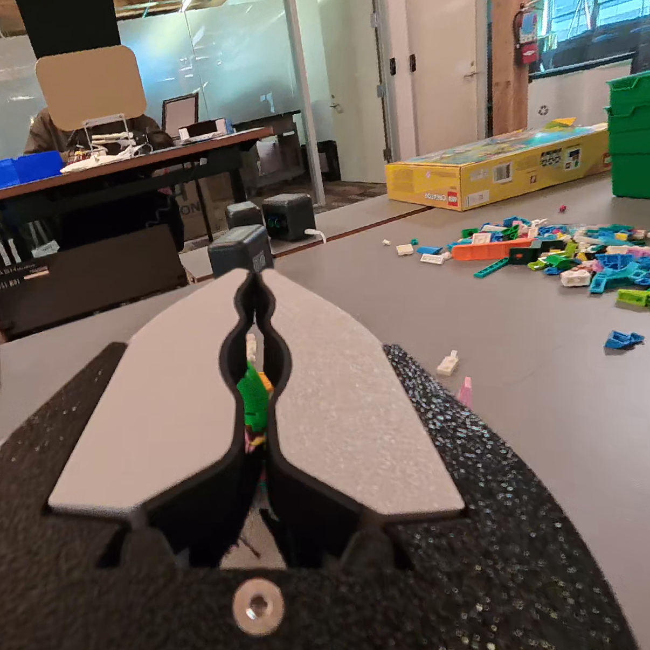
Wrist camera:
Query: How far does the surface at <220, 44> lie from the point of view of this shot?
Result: 350.9 cm
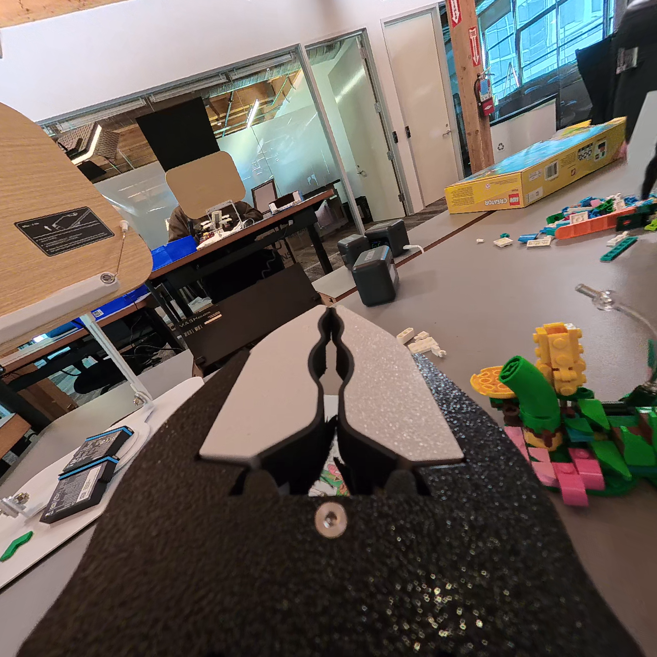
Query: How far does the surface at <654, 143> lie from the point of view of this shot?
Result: 25.2 cm
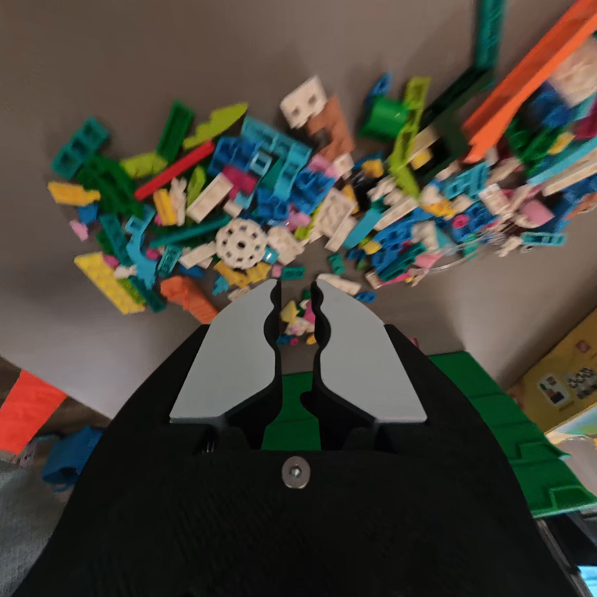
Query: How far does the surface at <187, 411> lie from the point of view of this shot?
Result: 6.5 cm
